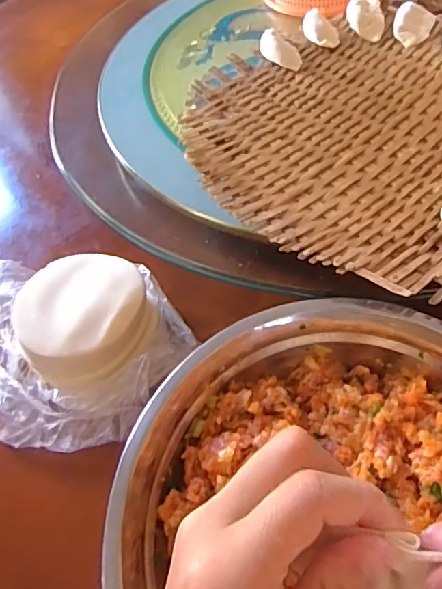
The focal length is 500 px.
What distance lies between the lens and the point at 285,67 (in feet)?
1.696

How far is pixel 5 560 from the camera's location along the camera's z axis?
34.2cm

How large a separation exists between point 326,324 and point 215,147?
191 mm

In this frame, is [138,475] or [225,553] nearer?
[225,553]

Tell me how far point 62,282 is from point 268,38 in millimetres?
349

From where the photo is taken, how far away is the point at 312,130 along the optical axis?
0.454m

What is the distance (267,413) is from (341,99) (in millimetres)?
326

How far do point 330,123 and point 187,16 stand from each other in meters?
0.314

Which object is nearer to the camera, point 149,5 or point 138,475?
point 138,475

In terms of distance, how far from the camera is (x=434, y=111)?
458mm

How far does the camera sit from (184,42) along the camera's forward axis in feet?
1.991

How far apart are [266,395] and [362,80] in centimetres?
35.4

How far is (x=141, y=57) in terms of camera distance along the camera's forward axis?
0.591 metres

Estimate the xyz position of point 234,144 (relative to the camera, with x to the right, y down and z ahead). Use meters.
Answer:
(0.012, -0.133, 0.439)

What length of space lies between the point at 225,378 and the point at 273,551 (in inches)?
7.26

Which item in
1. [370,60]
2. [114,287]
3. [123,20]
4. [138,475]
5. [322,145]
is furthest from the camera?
[123,20]

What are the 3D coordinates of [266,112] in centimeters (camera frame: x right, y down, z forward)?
(4.4, -17.7, 47.5)

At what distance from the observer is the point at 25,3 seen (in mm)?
779

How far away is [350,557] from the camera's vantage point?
16.4 centimetres

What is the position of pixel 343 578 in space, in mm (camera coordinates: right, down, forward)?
(38, 88, 164)

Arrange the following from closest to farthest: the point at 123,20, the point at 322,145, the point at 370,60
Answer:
the point at 322,145 → the point at 370,60 → the point at 123,20

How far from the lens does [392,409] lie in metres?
0.311

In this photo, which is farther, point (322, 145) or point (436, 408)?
point (322, 145)
